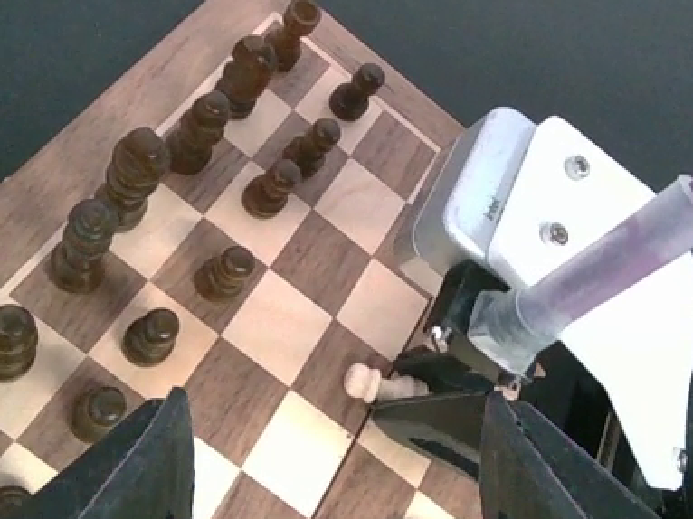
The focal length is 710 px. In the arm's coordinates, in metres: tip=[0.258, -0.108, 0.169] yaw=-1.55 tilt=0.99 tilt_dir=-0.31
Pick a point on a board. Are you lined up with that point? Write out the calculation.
Board: at (303, 481)
Going straight down, the gripper lands at: (116, 496)
Error right in the picture ≈ 0.054 m
Error up in the picture ≈ 0.006 m
Picture right, in the arm's axes = (cos(yaw), sin(yaw)) = (cos(-1.55), sin(-1.55)) = (0.021, -1.000)
Picture up, in the arm's axes = (-sin(yaw), cos(yaw)) = (1.000, 0.021)
Move = error right * picture right + error up * picture up = 0.054 * (0.021, -1.000) + 0.006 * (1.000, 0.021) = (0.007, -0.054) m
New position = tip + move = (0.258, -0.108) + (0.007, -0.054) = (0.265, -0.162) m
Distance to move = sqrt(0.007^2 + (-0.054)^2) = 0.054 m
Lined up (within 0.02 m)? 0.054 >= 0.02, so no
